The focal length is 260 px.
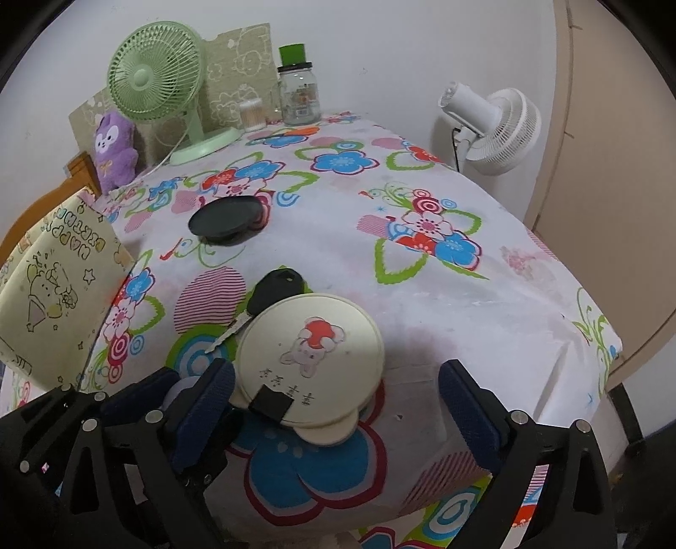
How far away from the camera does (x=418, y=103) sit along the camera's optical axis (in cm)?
58.7

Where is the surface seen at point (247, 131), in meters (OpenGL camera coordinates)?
(-0.200, 0.357, -0.489)

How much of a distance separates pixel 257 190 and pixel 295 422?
23.0cm

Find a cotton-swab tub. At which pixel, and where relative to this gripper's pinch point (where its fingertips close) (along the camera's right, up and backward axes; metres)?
[252,113], offset (-0.186, 0.427, -0.333)

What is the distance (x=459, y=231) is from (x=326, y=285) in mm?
114

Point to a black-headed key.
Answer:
(277,289)

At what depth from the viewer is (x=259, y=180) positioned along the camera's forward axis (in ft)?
0.915

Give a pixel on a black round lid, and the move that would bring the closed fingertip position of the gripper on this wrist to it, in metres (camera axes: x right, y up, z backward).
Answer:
(224, 221), offset (-0.091, 0.091, -0.064)

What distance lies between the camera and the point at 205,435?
0.249ft

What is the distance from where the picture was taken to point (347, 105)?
565mm

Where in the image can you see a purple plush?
(113,147)

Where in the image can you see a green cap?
(292, 54)

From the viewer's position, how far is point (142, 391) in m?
0.094

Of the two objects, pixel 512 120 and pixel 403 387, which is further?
pixel 512 120

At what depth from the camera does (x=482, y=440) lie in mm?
64

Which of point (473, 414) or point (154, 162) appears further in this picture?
point (154, 162)

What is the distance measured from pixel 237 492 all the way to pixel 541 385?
0.518ft

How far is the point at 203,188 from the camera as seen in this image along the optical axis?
29.0 cm

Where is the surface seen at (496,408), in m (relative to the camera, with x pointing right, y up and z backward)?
(0.054, -0.040, -0.069)

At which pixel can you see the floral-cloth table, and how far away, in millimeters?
[465,317], 132 millimeters

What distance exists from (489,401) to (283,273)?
5.30 inches

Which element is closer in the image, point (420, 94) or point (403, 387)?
point (403, 387)

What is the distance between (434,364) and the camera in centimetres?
11.8
